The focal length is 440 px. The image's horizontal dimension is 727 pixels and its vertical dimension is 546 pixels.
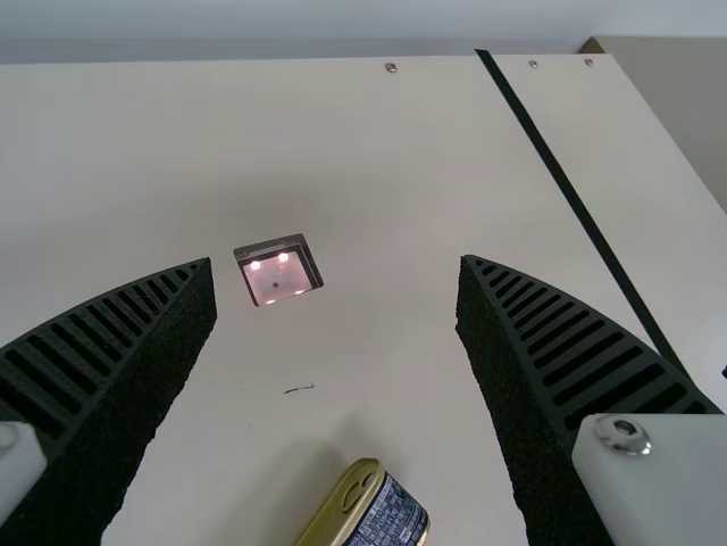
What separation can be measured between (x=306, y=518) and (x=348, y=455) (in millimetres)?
50

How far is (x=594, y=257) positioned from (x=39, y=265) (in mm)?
541

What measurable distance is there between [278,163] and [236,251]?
0.101 meters

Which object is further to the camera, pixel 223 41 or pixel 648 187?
pixel 648 187

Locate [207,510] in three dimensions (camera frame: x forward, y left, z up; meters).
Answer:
(0.279, 0.099, -0.155)

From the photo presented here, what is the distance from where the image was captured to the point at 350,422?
33.4cm

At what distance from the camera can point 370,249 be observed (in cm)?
40.7

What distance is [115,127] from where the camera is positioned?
0.367m

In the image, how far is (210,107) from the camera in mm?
409

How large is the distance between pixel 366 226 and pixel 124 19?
29.8cm

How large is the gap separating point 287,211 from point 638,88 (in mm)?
667

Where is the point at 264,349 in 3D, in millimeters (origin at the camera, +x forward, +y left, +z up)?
(335, 75, -63)

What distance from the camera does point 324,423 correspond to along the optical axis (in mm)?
327

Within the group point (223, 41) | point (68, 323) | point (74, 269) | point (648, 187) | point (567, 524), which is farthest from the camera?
point (648, 187)

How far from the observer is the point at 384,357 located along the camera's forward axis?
0.367 m

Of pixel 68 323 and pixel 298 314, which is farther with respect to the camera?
pixel 298 314

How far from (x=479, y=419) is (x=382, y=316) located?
12.0cm

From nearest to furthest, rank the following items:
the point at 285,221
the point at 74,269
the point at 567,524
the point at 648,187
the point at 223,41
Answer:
the point at 567,524 < the point at 74,269 < the point at 285,221 < the point at 223,41 < the point at 648,187

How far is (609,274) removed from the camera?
51.5cm

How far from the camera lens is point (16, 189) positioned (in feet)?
1.047

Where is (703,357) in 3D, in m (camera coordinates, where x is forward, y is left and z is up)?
(0.511, -0.396, -0.107)

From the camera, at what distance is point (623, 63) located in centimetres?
73.6

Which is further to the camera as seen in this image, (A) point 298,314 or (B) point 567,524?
(A) point 298,314
